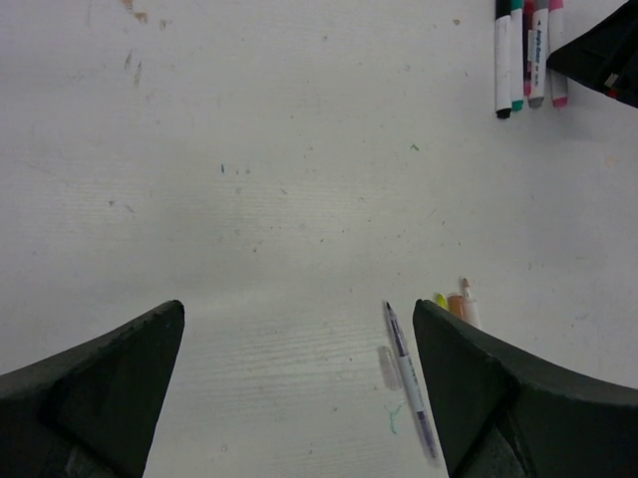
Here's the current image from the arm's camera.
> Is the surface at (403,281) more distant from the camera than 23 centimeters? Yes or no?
yes
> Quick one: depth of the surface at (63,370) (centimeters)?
about 8.0 centimeters
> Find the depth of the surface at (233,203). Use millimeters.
about 283 millimeters
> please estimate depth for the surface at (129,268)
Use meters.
about 0.262 meters
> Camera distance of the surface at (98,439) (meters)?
about 0.087 meters
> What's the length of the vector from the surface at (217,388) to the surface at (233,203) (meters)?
about 0.134 meters
